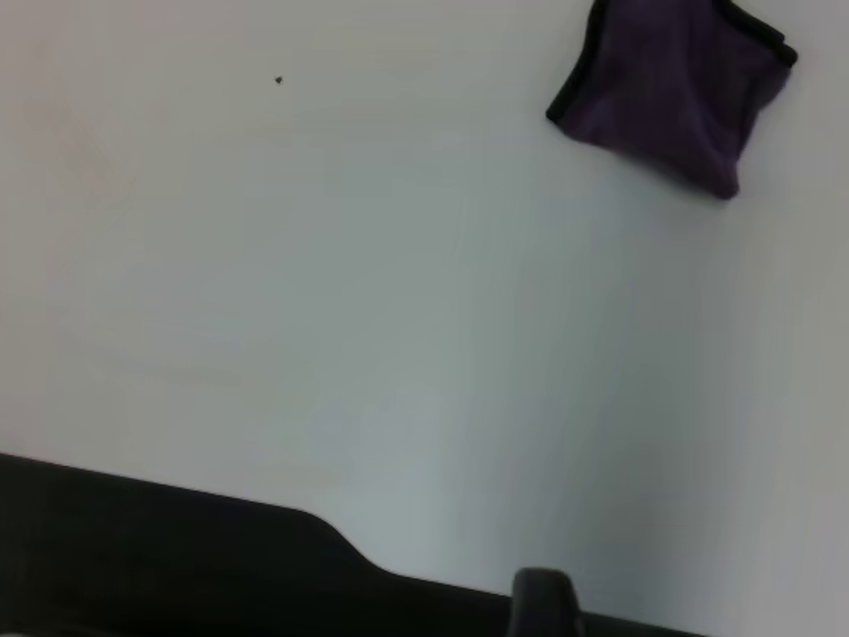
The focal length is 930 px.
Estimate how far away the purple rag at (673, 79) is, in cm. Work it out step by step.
True size ~ 10.6 cm
Edges: (584, 40), (756, 115)
Apparent size = sqrt((756 - 584)**2 + (115 - 40)**2) = 188 px
Distance from the camera = focal length * true size / apparent size = 930 * 10.6 / 188 = 52.4 cm
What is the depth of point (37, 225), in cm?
55.2
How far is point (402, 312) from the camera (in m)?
0.543
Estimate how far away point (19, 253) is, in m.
0.552
